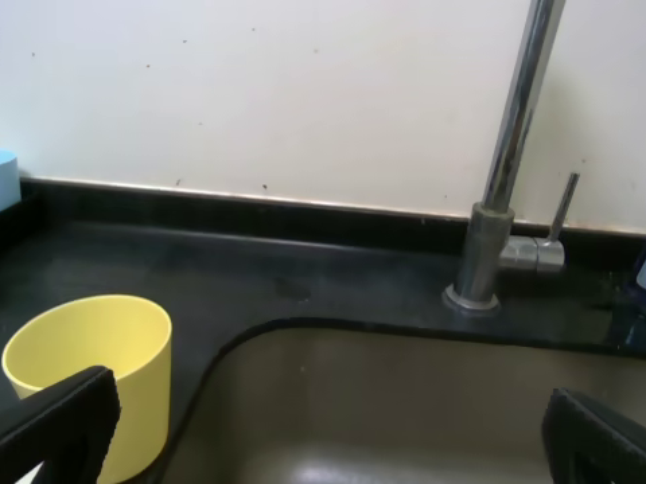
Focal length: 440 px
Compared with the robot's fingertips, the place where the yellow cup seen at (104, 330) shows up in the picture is higher.
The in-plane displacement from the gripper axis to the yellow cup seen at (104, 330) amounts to 137 mm left and 91 mm down.
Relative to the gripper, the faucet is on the right.
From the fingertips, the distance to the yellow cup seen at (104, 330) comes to 212 mm.
